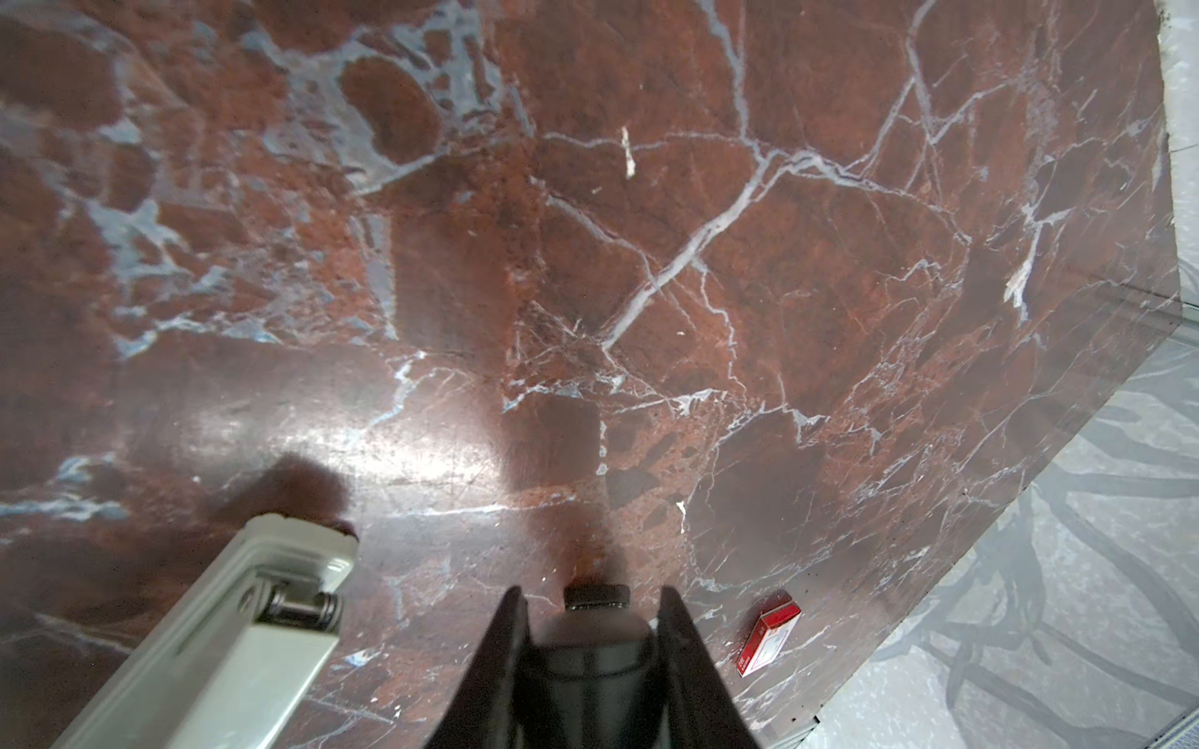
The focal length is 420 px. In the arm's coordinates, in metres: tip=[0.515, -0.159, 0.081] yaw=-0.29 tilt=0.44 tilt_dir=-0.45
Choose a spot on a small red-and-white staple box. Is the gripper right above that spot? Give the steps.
Small red-and-white staple box: pixel (776, 622)
Where the gripper would land: (510, 431)
Gap right in the image ≈ 0.197 m
Gap up in the image ≈ -0.248 m
Image right, in the arm's axes = (cos(yaw), sin(yaw)) = (cos(-0.29), sin(-0.29)) = (0.958, -0.286)
Image up, in the arm's axes = (-sin(yaw), cos(yaw)) = (0.286, 0.958)
Move = gap right * image right + gap up * image up = 0.197 * (0.958, -0.286) + (-0.248) * (0.286, 0.958) = (0.118, -0.294) m
Target = tip + move = (0.515, -0.159) + (0.118, -0.294) = (0.633, -0.453) m
Distance to move = sqrt(0.118^2 + (-0.294)^2) = 0.317 m
Lined up (within 0.02 m)? 0.317 >= 0.02, so no
